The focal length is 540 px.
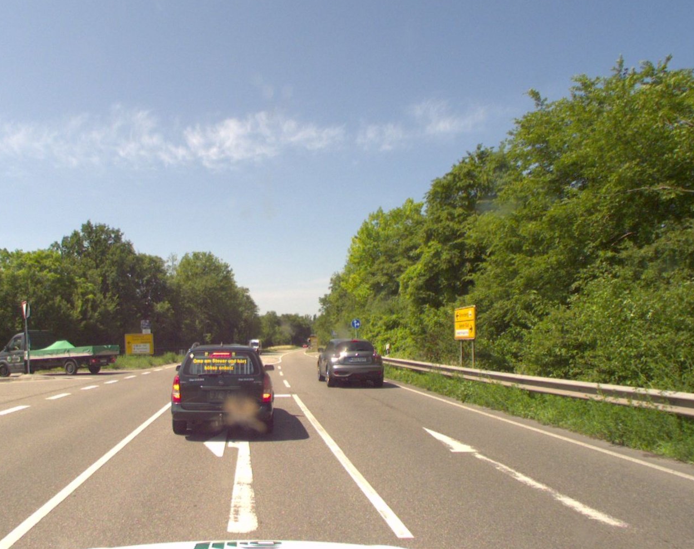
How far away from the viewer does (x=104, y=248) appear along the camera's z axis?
56165 mm

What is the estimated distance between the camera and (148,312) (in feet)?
208

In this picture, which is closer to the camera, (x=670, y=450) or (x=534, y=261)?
(x=670, y=450)

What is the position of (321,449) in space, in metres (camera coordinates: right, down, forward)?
(-0.37, 2.38, 7.35)

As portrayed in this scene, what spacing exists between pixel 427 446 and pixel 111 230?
59.5 meters

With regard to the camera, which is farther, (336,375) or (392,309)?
(392,309)

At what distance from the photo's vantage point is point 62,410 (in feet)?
34.8

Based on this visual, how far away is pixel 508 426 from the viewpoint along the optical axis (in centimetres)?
987

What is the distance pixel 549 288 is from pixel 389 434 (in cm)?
879

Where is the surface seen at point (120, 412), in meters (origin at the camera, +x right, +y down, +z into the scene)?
(-4.75, 2.84, 10.43)

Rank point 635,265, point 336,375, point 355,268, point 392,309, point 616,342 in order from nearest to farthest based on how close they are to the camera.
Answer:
point 616,342 < point 635,265 < point 336,375 < point 392,309 < point 355,268

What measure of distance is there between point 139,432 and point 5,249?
49724 millimetres

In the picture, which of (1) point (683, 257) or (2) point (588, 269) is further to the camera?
(2) point (588, 269)

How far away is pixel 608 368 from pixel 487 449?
6.03 metres

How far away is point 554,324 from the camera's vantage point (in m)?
14.3

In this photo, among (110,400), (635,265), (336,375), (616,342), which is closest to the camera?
(616,342)

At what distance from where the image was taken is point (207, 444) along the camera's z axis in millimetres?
7490

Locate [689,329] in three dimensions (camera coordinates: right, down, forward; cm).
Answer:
(592, 106, 1118)

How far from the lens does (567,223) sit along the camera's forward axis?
50.7 feet

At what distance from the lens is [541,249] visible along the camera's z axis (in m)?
17.0

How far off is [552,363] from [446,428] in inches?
252

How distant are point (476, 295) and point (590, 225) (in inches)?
206

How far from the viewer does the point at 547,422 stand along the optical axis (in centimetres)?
1015
